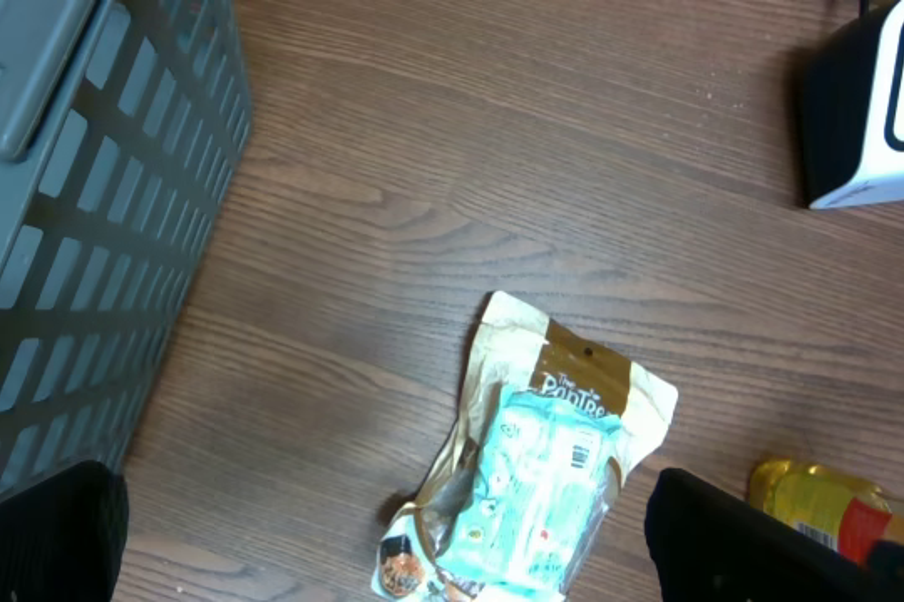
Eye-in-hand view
- Which direction, left or right, do you sweep the snack pouch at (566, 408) to get it farther from the gripper, as the camera sees it?
= right
- Would a gripper nudging the grey slatted basket at (116, 193) straight to the image's closest side edge push it left or right?
= left
